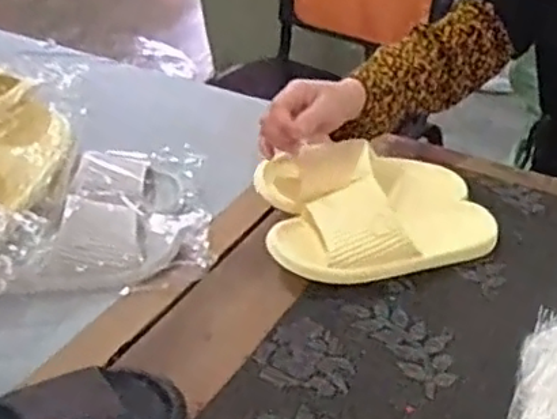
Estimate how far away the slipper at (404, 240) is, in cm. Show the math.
Edge pixels: (268, 255), (498, 234)
Real span parallel to the image plane ≈ 26.1 cm
Span in the image = √((498 − 268)² + (255 − 234)²) = 231 px
Focal length ≈ 770 px
Depth = focal length × real span / span in the image = 770 × 26.1 / 231 = 87.0 cm
